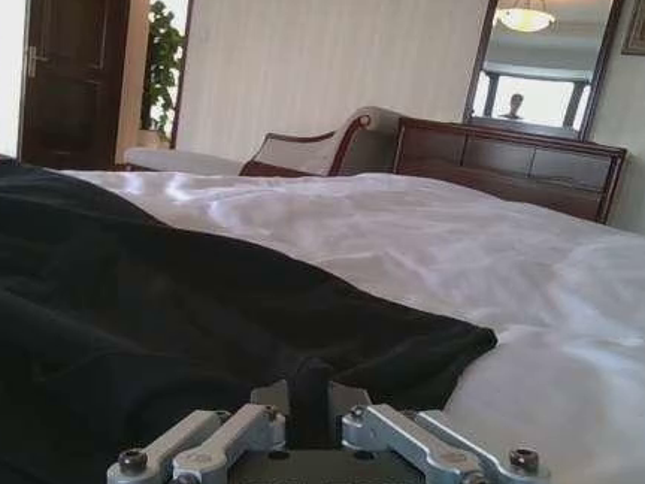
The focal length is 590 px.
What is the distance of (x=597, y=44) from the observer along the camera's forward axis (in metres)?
3.295

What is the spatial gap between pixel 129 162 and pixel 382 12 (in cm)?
199.3

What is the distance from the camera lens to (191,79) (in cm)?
473.7

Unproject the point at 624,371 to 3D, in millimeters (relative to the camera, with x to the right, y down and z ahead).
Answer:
(186, 80, 371)

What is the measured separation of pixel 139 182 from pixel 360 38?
3434 millimetres

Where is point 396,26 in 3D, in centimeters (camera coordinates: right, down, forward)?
(47.1, -139.4, 387.8)

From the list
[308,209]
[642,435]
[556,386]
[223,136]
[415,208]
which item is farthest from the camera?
[223,136]

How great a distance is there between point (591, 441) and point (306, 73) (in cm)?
414.0

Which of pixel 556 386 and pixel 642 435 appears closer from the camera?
pixel 642 435

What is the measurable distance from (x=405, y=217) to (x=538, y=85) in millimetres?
2890

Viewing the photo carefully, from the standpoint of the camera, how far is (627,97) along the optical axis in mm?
3282

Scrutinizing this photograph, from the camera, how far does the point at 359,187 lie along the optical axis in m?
1.170

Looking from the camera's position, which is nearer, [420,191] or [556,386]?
[556,386]

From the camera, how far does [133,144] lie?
18.095ft

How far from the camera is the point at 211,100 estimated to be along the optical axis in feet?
15.279

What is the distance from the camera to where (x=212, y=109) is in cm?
465.7

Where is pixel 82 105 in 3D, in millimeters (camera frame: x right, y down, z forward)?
(-2085, -1189, 4980)

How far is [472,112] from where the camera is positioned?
3.634 meters

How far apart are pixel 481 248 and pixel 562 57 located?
3.053 metres

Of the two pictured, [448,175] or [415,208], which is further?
[448,175]

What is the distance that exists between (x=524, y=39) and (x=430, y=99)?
0.630 m

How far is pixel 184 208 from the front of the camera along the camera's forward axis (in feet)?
2.232

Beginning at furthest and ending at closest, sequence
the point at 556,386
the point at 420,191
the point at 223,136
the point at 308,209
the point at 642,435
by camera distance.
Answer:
the point at 223,136
the point at 420,191
the point at 308,209
the point at 556,386
the point at 642,435
